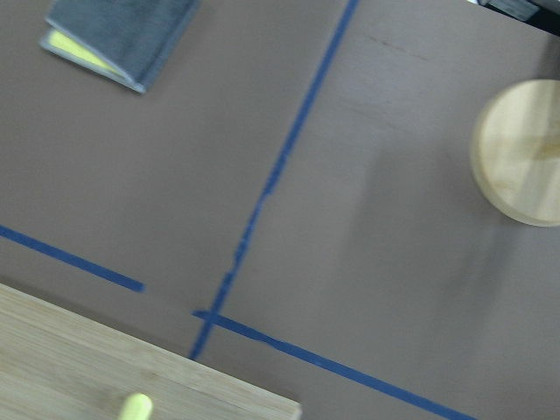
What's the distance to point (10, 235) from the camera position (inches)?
15.5 in
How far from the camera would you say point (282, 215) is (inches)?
15.8 in
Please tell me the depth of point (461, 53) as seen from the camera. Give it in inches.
16.6 in
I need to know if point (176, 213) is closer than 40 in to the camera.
yes
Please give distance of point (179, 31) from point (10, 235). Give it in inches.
10.4 in
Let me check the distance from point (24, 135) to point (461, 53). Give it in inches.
17.9 in
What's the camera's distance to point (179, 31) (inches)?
16.4 in
